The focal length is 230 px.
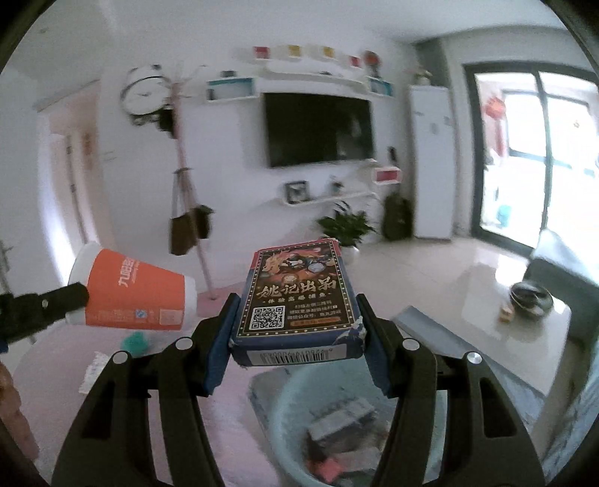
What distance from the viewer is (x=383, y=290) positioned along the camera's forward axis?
5.162 ft

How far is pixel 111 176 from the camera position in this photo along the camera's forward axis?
122.0 centimetres

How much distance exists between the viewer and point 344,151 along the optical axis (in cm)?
187.6

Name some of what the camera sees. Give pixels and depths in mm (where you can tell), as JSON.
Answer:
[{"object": "wooden coat stand", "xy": [184, 180], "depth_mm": 1289}, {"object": "green potted plant", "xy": [346, 225], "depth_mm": 1877}, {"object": "black flat-screen television", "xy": [319, 129], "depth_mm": 1719}, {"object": "dark-framed glass balcony door", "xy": [532, 157]}, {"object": "blurred basin", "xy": [288, 420], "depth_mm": 279}]

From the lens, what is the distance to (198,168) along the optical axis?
148.5cm

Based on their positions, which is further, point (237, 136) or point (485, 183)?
point (485, 183)

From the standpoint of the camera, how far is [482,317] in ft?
2.105

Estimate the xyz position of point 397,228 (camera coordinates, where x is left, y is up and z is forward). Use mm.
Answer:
(-1061, 169, 2308)

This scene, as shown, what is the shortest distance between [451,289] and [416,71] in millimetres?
2319

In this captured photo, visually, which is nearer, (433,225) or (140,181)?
(140,181)

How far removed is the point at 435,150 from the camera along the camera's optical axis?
186.2 cm

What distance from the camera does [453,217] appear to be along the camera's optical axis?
205.6cm

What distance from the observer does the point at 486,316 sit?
2.086 feet

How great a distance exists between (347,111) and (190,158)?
1.360 meters

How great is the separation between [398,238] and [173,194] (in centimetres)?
219.0

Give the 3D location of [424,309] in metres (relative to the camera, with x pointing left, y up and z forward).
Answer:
(-0.486, -0.253, 0.773)

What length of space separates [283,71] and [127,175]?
1412mm

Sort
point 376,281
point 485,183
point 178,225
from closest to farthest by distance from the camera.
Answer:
1. point 178,225
2. point 376,281
3. point 485,183
